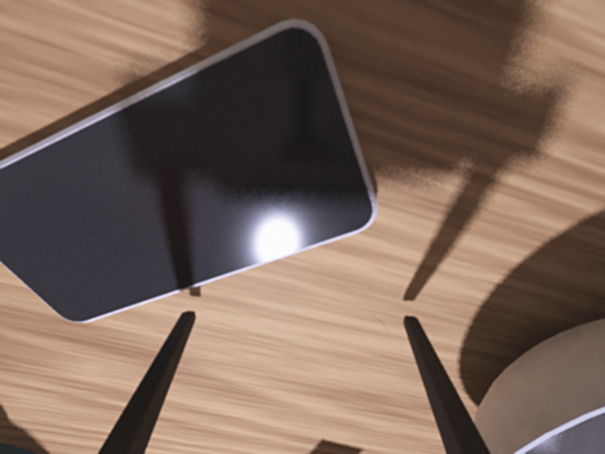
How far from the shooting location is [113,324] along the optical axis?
0.495 feet

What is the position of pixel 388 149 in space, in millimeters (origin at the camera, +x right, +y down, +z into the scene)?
(30, -27, 106)

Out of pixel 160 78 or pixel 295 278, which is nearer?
pixel 160 78

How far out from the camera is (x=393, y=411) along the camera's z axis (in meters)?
0.187

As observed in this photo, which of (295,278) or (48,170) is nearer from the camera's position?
(48,170)

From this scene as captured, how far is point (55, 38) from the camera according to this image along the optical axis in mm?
91

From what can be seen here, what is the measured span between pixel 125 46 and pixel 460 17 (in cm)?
9.9

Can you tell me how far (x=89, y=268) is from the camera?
0.403 feet

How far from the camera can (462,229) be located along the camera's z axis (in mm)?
122

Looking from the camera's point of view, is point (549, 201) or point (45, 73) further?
point (549, 201)

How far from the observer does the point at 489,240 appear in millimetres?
125

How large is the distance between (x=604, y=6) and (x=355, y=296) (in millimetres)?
124

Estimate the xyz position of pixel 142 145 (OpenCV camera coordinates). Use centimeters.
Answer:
(-5.1, -2.6, 9.8)

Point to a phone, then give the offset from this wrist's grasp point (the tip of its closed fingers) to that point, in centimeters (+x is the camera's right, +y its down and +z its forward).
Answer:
(189, 180), offset (-3.7, -5.6, -3.2)

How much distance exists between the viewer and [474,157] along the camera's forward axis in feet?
0.353

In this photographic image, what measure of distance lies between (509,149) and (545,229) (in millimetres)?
41

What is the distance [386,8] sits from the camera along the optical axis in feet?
0.283

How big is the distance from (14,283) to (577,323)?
26.4 cm
